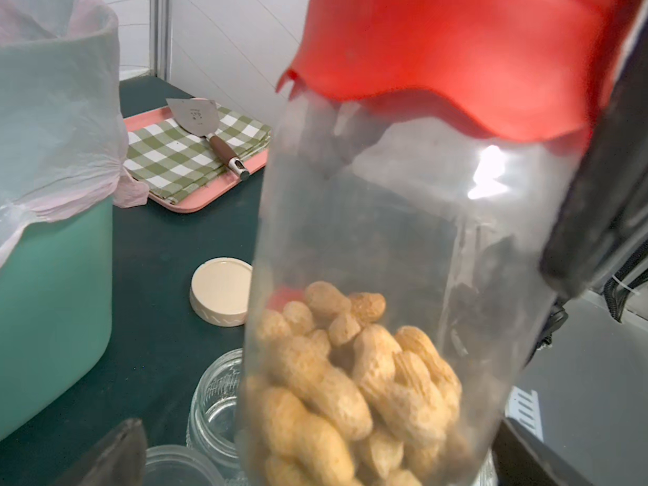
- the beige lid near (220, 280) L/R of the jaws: left
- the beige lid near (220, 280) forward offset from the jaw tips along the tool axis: 10.6 inches
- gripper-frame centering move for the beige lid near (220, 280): 4.2 inches left, 4.9 inches down
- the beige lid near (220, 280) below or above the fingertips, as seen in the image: above
